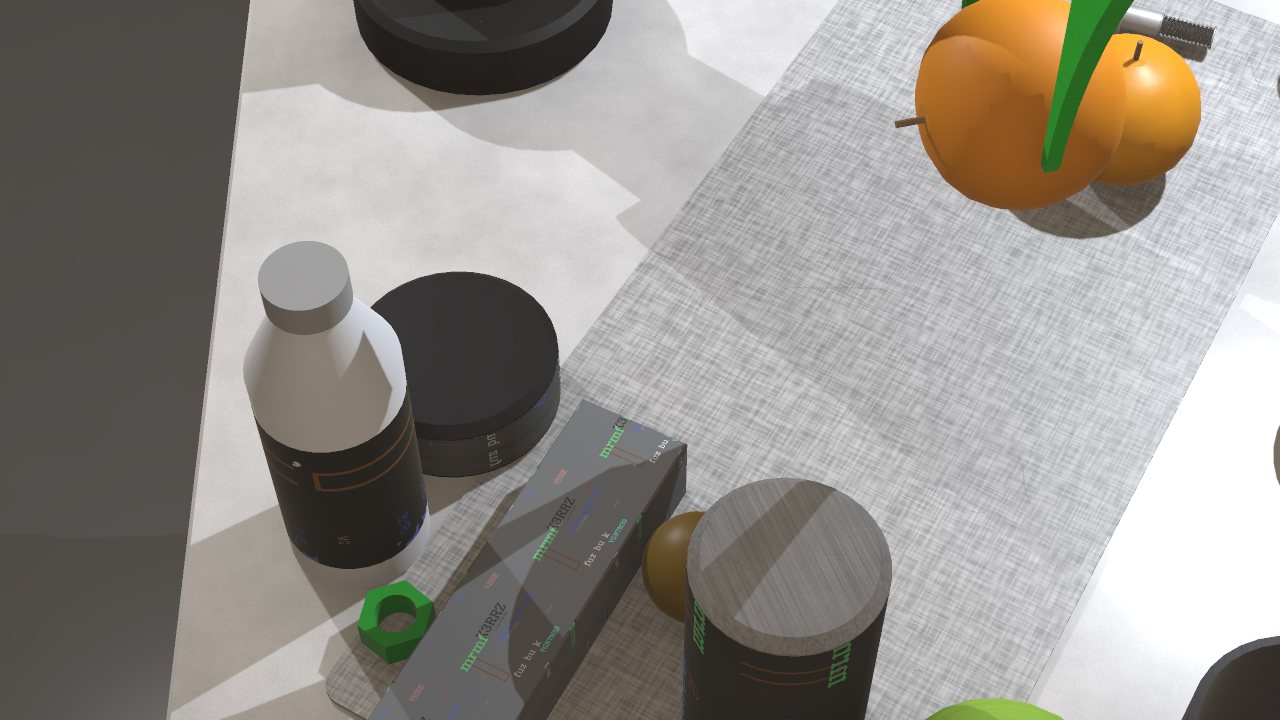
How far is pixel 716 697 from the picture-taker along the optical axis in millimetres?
648

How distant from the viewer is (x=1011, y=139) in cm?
64.1

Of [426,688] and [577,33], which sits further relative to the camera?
[577,33]

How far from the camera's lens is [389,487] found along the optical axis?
713 millimetres

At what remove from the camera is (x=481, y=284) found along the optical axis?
2.630 feet

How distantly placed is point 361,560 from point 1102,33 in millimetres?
340

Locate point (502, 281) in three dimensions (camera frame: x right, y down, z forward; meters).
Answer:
(-0.057, -0.032, 0.803)

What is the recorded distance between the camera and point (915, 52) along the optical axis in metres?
0.931

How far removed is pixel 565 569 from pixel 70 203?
4.811 feet

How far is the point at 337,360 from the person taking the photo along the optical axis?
65.9 cm

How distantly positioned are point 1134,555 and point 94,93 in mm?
1634

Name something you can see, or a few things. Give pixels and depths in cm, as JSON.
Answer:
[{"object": "bolt", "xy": [1165, 26], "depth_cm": 92.3}, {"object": "can", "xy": [783, 605], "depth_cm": 61.2}]

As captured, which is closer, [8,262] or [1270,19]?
[1270,19]

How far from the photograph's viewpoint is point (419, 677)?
693 millimetres

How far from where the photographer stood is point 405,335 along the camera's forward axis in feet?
2.579

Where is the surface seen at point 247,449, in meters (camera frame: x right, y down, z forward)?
(-0.161, 0.037, 0.798)

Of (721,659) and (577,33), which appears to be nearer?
(721,659)

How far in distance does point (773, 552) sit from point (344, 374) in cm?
15.9
